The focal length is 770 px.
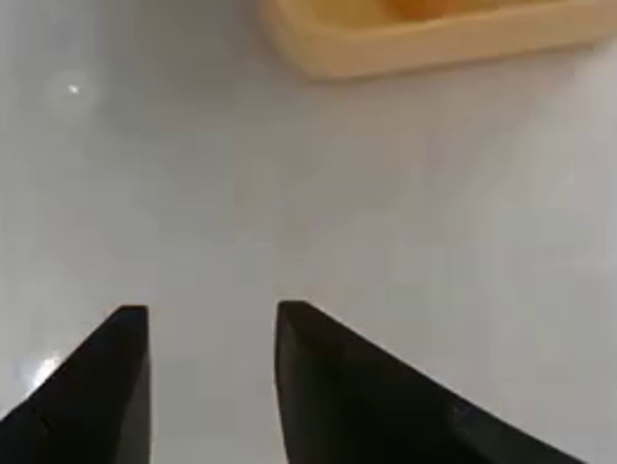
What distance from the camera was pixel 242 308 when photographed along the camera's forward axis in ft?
1.10

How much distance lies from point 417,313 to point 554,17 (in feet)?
0.42

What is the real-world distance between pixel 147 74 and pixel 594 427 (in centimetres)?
24.4

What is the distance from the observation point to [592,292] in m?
0.36

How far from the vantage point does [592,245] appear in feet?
1.20

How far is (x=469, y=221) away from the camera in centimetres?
35.9

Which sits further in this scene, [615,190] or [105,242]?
[615,190]

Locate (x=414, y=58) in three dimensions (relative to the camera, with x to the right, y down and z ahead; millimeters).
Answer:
(42, -73, 336)

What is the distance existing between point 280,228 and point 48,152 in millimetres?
109

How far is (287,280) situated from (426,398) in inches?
10.21

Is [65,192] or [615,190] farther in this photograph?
[615,190]

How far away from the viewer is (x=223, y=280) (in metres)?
0.34

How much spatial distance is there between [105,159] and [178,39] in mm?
67

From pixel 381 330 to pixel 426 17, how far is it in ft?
0.45

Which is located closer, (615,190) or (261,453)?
(261,453)

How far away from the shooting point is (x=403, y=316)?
346 millimetres

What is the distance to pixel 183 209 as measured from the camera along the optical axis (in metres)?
0.34

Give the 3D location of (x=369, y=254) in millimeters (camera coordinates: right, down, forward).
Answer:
(25, 10, 349)

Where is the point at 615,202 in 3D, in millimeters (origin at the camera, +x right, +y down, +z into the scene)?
(132, -13, 372)

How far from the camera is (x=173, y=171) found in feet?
1.12

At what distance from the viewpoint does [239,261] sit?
1.109 feet
